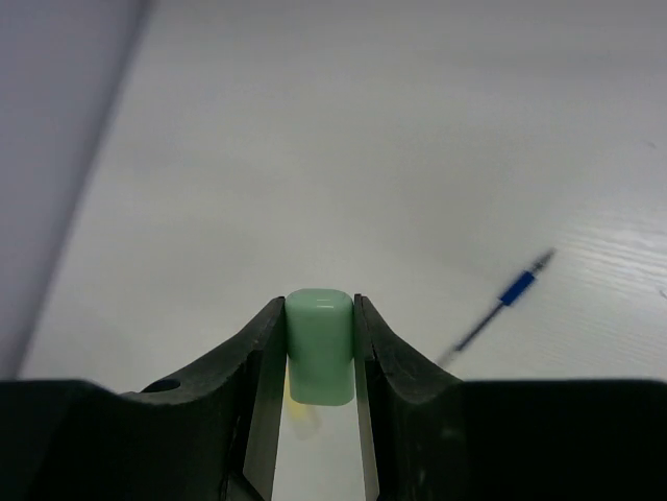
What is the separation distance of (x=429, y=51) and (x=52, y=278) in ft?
1.98

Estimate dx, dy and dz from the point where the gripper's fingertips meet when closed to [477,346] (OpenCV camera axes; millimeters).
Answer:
(112, 50, 160)

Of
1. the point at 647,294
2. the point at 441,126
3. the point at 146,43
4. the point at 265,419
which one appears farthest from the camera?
the point at 146,43

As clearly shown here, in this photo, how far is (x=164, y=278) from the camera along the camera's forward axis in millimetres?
472

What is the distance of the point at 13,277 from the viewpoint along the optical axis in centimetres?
56.7

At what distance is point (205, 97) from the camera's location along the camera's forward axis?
496mm

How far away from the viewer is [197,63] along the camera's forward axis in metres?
0.52

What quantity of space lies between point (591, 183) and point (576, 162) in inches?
0.75

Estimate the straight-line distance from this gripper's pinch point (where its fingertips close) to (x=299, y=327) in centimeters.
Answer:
1.3

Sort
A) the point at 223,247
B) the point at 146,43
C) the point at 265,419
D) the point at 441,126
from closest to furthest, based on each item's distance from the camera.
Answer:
the point at 265,419 < the point at 441,126 < the point at 223,247 < the point at 146,43

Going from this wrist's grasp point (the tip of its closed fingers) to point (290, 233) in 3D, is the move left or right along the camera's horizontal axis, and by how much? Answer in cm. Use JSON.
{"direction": "left", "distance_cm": 3.9}

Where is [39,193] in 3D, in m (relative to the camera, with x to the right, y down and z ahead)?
(-0.412, -0.083, 0.566)

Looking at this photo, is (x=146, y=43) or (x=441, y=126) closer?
(x=441, y=126)

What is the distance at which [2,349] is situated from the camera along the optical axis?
58.0 centimetres

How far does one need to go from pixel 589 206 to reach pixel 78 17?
2.140 feet

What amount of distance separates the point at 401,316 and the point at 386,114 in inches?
7.30

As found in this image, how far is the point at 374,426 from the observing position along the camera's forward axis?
63 millimetres

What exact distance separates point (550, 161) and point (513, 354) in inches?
5.80

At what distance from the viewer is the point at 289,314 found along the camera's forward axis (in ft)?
0.46

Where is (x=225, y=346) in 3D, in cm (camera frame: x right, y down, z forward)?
(-2.6, 2.2, 9.9)

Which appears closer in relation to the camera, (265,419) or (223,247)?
(265,419)

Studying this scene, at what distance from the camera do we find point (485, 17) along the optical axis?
354mm

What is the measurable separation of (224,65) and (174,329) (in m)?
0.32

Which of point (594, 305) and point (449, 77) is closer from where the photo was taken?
point (594, 305)

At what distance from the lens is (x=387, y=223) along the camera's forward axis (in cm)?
36.0

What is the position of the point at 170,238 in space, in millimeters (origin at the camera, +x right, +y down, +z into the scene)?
(-192, -17, 478)

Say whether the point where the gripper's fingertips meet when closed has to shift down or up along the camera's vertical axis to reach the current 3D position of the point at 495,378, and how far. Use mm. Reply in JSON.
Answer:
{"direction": "down", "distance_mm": 72}
